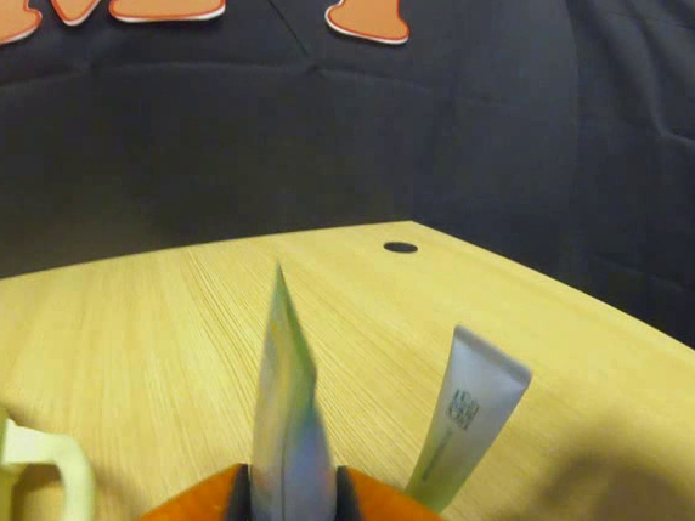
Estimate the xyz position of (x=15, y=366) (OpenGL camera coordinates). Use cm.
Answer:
(-29.9, -9.9, -24.4)

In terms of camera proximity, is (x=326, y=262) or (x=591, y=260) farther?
(x=591, y=260)

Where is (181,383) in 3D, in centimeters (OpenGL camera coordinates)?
(-12.3, -10.2, -25.7)

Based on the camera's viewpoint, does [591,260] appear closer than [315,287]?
No

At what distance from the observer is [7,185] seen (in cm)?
37.8

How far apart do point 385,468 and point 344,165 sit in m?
0.546

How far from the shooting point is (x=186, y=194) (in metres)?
0.535

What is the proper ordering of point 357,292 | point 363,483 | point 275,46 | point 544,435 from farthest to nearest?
1. point 275,46
2. point 357,292
3. point 544,435
4. point 363,483

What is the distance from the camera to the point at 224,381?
264 millimetres

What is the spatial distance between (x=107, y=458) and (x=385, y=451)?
0.174m

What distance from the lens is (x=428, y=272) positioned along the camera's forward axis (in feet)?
1.650

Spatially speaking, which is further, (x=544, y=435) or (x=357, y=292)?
(x=357, y=292)

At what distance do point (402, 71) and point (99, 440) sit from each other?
2.328ft

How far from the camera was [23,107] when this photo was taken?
0.343 metres

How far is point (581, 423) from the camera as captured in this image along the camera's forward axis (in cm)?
23.0

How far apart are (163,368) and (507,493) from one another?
268 millimetres

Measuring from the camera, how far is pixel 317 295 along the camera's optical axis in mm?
418

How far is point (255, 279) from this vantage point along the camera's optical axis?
45.5 cm

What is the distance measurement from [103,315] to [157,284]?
89mm

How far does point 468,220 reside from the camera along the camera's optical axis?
823mm

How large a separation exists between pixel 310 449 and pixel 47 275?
21.69 inches

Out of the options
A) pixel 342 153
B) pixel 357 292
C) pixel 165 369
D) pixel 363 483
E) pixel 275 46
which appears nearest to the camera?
pixel 363 483

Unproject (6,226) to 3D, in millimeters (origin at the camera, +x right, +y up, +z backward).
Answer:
(-482, 79, -399)
